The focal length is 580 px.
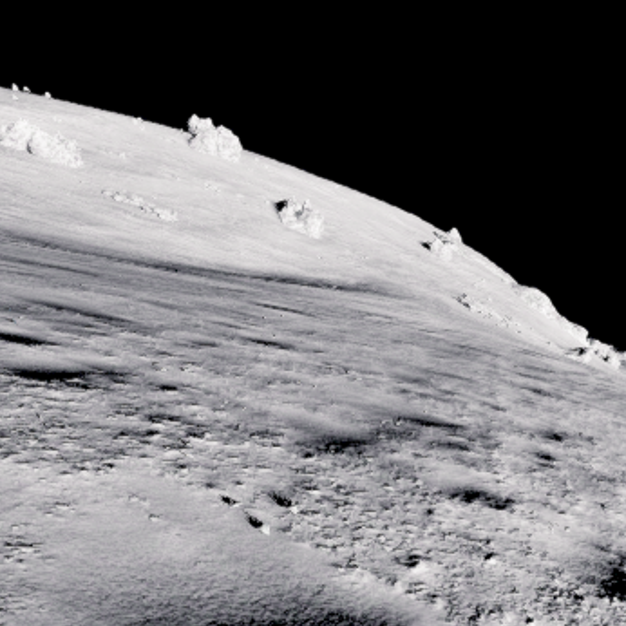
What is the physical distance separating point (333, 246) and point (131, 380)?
60.2 metres

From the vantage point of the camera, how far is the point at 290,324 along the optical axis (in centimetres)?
1124

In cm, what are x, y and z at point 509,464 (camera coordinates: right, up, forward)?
(184, -141, 514)

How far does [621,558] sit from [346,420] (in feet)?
8.19

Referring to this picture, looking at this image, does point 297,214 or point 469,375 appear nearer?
point 469,375

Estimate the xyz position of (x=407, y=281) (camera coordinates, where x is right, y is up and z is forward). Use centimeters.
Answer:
(973, 288, 5937)

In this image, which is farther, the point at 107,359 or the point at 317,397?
the point at 317,397

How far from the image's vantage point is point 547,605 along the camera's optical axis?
2669mm

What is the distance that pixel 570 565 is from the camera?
10.7 feet

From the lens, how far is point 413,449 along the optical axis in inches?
188

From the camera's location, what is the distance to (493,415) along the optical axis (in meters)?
7.30

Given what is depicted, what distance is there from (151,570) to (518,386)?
9.93 metres

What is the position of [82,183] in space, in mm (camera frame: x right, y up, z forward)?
(-18996, 10213, 52627)

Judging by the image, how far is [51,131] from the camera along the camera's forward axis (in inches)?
2627

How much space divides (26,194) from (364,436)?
4437 centimetres

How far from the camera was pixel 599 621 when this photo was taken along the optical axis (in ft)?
8.69

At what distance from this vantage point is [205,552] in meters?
2.41

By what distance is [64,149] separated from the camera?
55804mm

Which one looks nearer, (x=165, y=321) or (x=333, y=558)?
(x=333, y=558)

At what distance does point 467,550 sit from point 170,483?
1678 millimetres

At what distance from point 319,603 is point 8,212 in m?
39.6

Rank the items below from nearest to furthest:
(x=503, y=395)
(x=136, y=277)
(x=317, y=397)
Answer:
(x=317, y=397), (x=503, y=395), (x=136, y=277)

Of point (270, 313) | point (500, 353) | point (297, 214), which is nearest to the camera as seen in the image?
point (270, 313)
